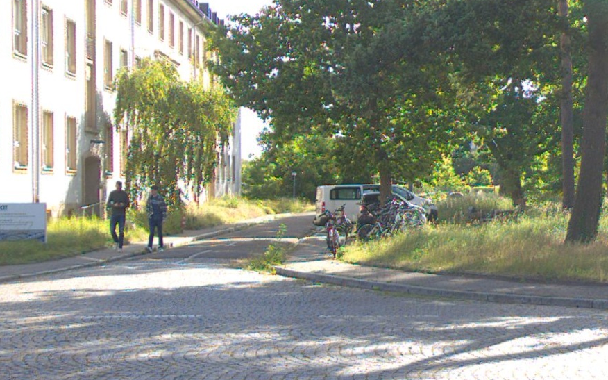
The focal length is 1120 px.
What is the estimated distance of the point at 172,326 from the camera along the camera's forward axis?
1312 centimetres

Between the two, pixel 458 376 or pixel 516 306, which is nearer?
pixel 458 376

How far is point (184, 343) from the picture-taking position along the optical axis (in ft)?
37.4

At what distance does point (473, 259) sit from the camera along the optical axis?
2094 centimetres

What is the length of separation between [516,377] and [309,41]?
89.4ft

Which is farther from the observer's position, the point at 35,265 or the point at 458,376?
the point at 35,265

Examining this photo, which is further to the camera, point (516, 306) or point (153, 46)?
point (153, 46)

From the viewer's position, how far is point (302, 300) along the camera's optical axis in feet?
53.6

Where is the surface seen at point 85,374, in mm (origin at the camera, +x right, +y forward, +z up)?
(-1838, 9810, -1496)

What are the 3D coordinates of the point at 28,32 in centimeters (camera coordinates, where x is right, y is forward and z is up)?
(-905, 3860, 496)

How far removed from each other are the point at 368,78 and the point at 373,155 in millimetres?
17196

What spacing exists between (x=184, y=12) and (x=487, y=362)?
59.8m

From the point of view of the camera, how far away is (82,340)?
11.9m

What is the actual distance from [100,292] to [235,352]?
298 inches

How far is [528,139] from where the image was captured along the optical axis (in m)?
61.6

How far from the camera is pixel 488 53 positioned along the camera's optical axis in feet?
84.0

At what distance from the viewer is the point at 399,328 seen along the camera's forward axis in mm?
12310

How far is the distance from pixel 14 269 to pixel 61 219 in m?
11.6

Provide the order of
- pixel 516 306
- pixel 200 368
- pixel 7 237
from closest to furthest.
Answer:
pixel 200 368
pixel 516 306
pixel 7 237

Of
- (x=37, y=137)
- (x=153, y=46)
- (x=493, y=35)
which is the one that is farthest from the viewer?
(x=153, y=46)

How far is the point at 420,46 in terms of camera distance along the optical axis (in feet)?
72.3

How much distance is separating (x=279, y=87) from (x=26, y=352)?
26457mm

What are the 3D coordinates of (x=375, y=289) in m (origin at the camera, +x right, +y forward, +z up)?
(1.18, 18.76, -1.58)
